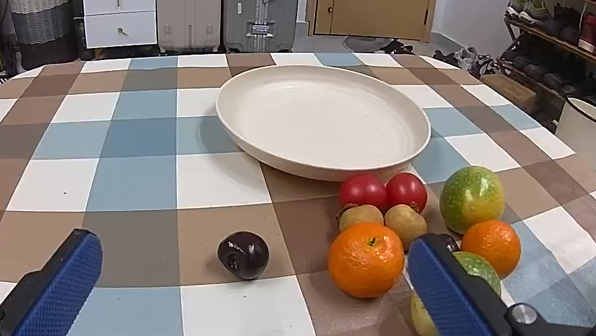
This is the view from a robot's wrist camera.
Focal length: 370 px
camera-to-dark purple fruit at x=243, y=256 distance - 0.219 metres
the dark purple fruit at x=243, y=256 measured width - 0.033 metres
